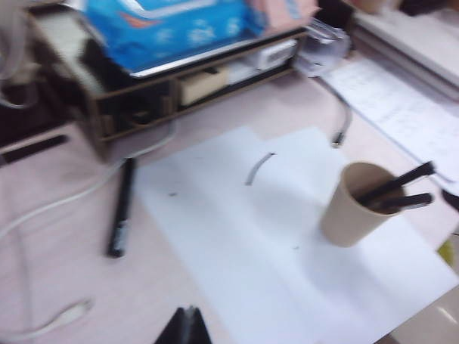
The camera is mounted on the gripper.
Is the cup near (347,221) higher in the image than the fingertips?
Yes.
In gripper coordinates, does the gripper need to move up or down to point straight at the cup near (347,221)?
Down.
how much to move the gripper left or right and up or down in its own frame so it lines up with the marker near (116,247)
Left by 110 mm / down by 166 mm.
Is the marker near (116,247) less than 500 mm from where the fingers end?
Yes.
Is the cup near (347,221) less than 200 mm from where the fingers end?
No.
